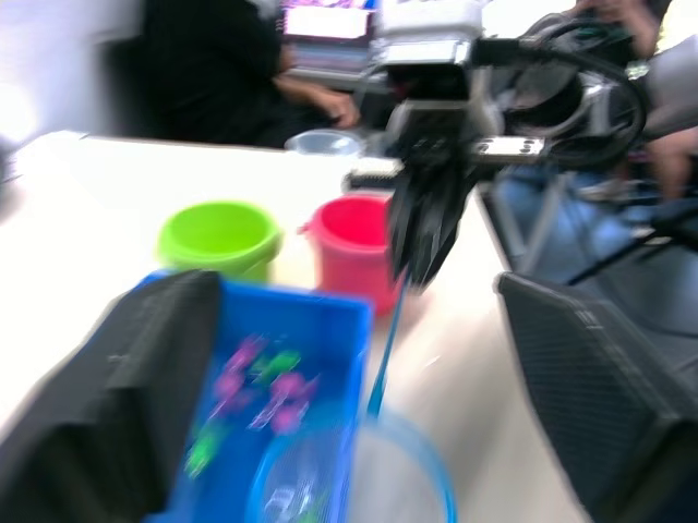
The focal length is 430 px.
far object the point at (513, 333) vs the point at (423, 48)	point at (423, 48)
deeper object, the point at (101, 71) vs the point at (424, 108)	point at (101, 71)
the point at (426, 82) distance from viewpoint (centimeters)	22
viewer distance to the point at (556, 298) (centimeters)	7
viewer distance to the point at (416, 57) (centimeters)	21
